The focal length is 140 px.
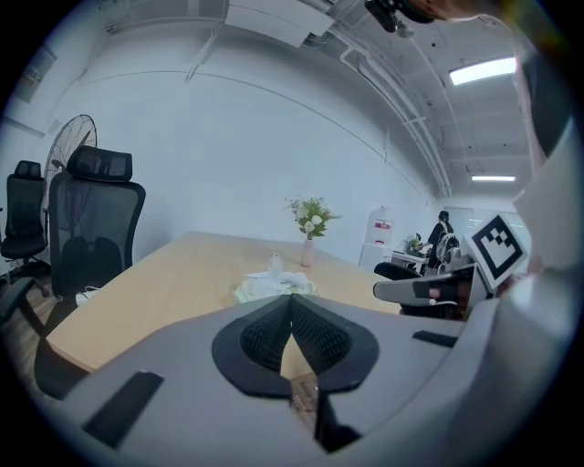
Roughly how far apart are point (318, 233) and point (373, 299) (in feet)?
1.093

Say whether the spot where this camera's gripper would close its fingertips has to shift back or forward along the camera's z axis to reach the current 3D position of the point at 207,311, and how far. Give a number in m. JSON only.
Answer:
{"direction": "forward", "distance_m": 0.100}

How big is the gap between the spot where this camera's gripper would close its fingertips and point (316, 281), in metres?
0.377

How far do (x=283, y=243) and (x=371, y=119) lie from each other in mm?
2162

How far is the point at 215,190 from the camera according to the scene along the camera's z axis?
3.003 feet

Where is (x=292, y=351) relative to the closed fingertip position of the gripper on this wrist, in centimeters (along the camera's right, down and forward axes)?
(-0.6, 12.9, 5.8)

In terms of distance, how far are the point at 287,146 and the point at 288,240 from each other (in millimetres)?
826

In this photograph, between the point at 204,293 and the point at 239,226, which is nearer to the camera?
the point at 204,293

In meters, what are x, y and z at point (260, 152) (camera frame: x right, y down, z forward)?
(-0.244, -0.623, 1.004)

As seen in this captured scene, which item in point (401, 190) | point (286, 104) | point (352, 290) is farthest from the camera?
point (401, 190)

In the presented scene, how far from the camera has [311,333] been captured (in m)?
0.077

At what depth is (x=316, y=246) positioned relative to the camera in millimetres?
1331

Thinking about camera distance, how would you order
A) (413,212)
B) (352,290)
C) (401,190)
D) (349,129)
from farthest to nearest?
(413,212) > (401,190) > (349,129) > (352,290)

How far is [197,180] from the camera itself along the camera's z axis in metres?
0.850

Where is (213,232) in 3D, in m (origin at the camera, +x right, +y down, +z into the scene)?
(-0.580, 0.013, 0.946)

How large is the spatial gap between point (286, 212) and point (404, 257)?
1.840m

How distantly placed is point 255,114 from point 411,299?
1398 mm

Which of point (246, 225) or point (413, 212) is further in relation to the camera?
point (413, 212)

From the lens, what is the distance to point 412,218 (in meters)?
2.268

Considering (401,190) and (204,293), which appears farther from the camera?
(401,190)

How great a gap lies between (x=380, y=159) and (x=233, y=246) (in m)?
2.115

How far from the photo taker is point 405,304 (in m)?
0.118

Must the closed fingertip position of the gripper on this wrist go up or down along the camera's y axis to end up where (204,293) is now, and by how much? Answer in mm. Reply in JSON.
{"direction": "down", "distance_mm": 87}

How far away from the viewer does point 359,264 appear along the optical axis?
162.9 cm

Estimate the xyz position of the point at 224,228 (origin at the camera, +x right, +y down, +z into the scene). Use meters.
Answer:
(-0.504, -0.015, 0.976)

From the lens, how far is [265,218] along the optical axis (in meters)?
1.098

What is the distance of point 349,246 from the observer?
1519 millimetres
